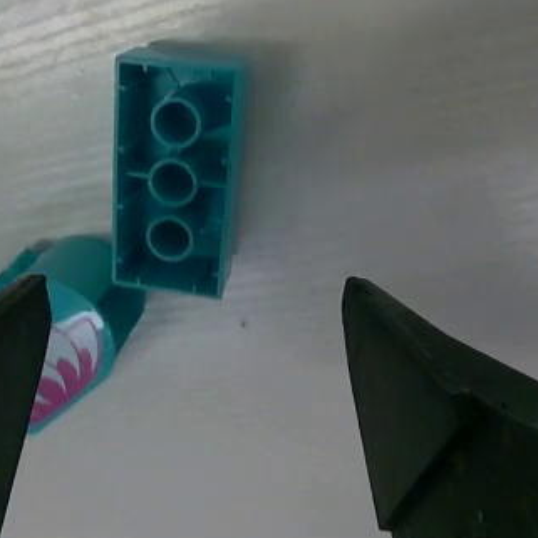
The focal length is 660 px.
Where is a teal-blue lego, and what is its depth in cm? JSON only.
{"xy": [180, 96], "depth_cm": 16.2}
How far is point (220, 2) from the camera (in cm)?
17.3
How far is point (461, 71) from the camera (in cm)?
16.9
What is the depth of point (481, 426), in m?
0.072
